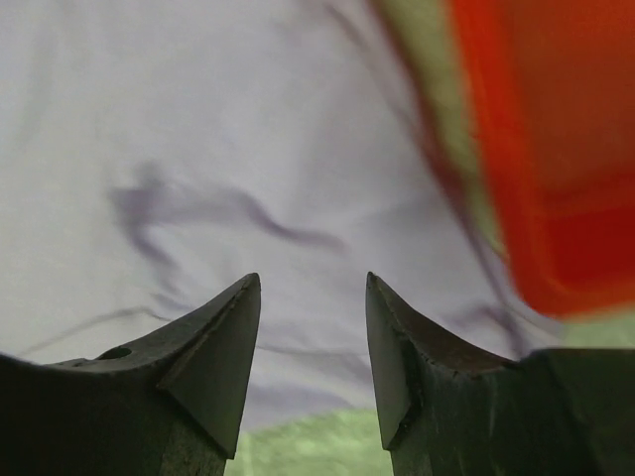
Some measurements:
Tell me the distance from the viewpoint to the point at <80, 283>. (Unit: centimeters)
around 27.4 centimeters
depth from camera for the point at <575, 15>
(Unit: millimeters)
around 180 millimeters
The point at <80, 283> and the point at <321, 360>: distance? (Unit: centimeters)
around 17.9 centimeters
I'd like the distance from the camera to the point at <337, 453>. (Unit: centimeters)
around 27.6 centimeters
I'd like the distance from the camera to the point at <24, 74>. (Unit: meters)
around 0.239 meters
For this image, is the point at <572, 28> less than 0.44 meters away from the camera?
yep
